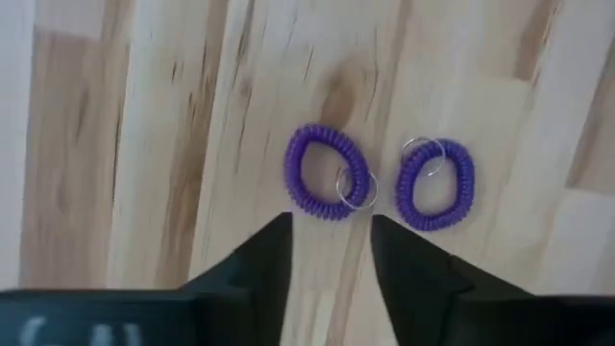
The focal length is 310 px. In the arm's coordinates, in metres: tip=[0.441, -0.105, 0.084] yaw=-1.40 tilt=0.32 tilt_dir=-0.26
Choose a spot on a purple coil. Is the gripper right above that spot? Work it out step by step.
Purple coil: at (424, 222)
Going straight down, the gripper lands at: (313, 204)
Error right in the image: about 0.064 m
Error up in the image: about -0.011 m
Image right, in the arm's axes = (cos(yaw), sin(yaw)) = (cos(-1.40), sin(-1.40)) = (0.170, -0.985)
Image up, in the arm's axes = (-sin(yaw), cos(yaw)) = (0.985, 0.170)
Move = error right * image right + error up * image up = 0.064 * (0.170, -0.985) + (-0.011) * (0.985, 0.170) = (0.000, -0.065) m
Goal = tip + move = (0.441, -0.105) + (0.000, -0.065) = (0.441, -0.170) m
Length of the move = sqrt(0.000^2 + (-0.065)^2) = 0.065 m
Lined up (within 0.02 m)? 0.065 >= 0.02, so no
